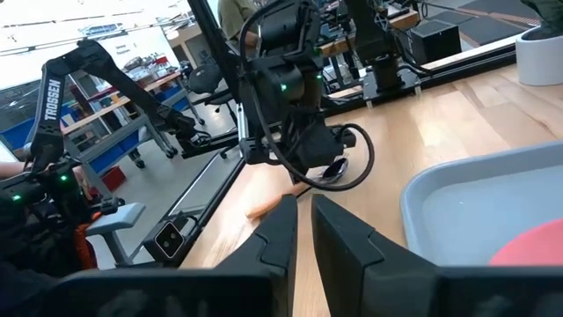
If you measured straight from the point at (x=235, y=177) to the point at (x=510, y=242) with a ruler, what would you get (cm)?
49.8
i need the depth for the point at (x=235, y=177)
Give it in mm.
642
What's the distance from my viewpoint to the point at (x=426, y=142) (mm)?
458
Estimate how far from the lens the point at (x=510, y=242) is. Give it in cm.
25.0
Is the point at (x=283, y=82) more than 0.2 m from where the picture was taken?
Yes.
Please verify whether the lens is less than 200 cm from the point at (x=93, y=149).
No.
